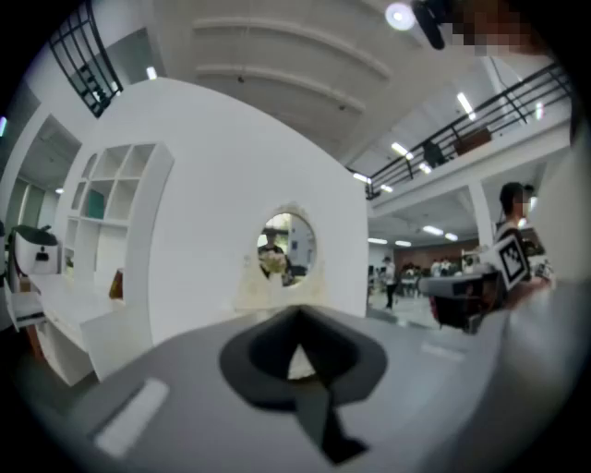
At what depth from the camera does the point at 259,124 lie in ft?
3.744

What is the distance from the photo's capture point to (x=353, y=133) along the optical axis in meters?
4.271

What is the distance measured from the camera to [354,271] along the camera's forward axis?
1.208 meters

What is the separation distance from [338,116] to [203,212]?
519.1 cm

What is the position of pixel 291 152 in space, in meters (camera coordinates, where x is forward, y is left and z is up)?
(1.193, 0.046, 0.783)

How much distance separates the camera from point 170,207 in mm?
833

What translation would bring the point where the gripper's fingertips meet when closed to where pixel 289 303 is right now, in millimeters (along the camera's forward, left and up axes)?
(830, 56, -429)

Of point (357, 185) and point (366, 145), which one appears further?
point (366, 145)

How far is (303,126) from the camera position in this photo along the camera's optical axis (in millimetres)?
4271

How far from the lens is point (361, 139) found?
4023 mm

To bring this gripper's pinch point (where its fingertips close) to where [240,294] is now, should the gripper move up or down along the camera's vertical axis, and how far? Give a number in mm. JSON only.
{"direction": "down", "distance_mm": 344}

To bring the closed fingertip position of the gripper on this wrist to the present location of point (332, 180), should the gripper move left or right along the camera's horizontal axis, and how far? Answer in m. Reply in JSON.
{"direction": "right", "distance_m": 0.350}

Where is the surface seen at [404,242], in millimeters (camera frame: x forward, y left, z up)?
(4895, -4478, -258)

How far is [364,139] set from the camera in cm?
391.4

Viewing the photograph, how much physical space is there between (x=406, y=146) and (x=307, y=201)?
547.3cm

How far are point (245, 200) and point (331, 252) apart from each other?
801mm

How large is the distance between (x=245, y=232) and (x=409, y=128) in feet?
19.709

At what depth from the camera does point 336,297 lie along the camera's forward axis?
1.105 metres

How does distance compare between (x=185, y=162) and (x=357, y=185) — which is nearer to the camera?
(x=185, y=162)

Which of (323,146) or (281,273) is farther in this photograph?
(323,146)

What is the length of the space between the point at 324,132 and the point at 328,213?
4.958m

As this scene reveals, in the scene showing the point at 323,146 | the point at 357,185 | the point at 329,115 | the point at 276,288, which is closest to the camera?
the point at 276,288

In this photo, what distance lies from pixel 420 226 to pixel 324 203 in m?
4.533

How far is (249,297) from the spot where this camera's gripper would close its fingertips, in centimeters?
92.9

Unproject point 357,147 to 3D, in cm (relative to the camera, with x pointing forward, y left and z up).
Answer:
(422.3, -218.6, 316.4)

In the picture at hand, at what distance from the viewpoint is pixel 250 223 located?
1.006 metres

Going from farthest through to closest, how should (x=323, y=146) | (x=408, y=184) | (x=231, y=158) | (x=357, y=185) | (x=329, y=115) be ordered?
(x=323, y=146)
(x=329, y=115)
(x=408, y=184)
(x=357, y=185)
(x=231, y=158)
